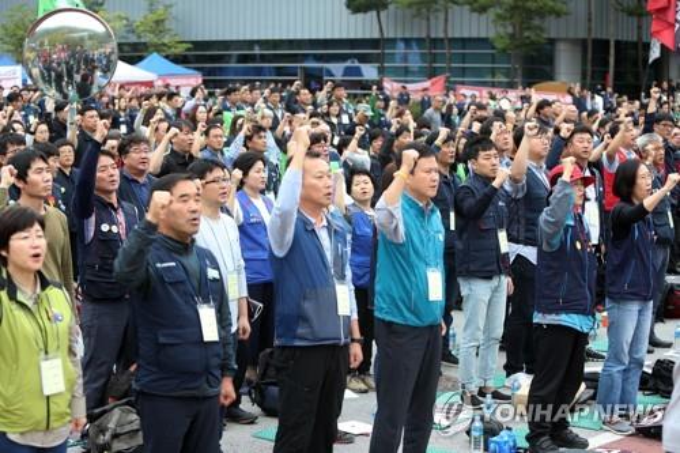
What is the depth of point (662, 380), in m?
8.73
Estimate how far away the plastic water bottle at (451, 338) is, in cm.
1027.7
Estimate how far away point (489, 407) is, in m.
7.63
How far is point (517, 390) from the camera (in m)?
8.22
